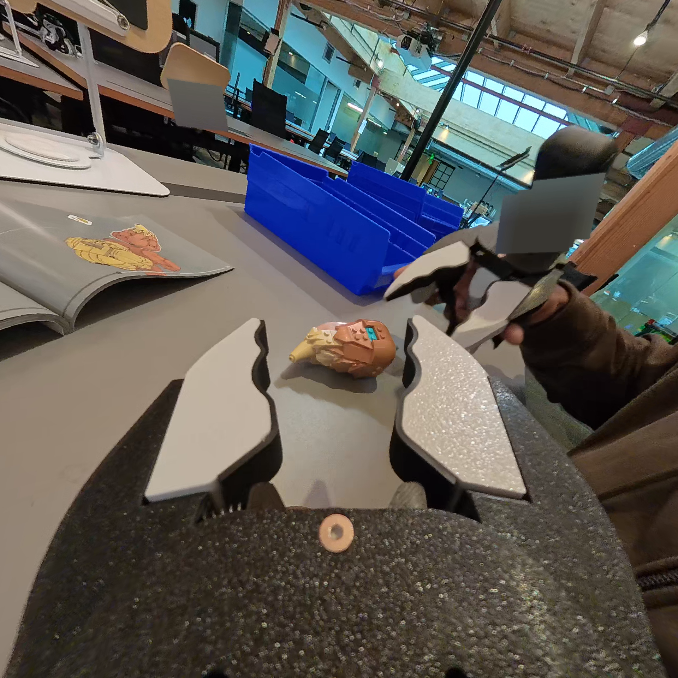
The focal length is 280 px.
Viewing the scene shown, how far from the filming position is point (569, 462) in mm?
65

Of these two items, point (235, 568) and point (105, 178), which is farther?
point (105, 178)

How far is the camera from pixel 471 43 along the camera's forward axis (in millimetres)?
1226

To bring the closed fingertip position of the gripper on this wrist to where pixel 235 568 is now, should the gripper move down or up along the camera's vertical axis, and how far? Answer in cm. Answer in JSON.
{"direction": "down", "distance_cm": 4.6}

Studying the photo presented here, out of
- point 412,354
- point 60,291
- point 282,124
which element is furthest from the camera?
point 282,124

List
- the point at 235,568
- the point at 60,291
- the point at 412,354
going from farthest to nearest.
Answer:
1. the point at 60,291
2. the point at 412,354
3. the point at 235,568

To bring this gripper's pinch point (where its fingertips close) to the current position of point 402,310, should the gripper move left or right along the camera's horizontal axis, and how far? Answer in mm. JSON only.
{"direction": "right", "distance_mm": 102}

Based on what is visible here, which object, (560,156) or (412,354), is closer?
(412,354)

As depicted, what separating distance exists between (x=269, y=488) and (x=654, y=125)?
6732mm

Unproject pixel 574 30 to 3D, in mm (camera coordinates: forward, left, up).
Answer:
(3748, -3101, 4060)

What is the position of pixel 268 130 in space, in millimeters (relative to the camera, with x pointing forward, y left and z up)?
(2753, 682, 2021)

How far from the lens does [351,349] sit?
9.45 inches

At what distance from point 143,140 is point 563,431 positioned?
93.87 inches

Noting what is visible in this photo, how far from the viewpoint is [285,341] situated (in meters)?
0.271

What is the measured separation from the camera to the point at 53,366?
0.163 meters

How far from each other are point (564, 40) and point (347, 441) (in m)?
6.490

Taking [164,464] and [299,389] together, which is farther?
[299,389]

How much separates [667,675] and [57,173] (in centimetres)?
62.3

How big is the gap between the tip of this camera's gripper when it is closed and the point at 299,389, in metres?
0.105

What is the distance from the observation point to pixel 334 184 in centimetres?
59.9

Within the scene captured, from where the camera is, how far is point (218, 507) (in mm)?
64

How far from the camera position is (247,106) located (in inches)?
153.88

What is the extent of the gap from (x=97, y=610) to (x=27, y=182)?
1.407 feet

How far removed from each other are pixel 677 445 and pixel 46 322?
43.8cm

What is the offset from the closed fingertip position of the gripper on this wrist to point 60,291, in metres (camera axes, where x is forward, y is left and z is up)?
(0.036, 0.175, 0.021)

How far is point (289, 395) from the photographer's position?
0.221 metres

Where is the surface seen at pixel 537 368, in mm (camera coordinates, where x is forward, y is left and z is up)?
(353, -246, -37)
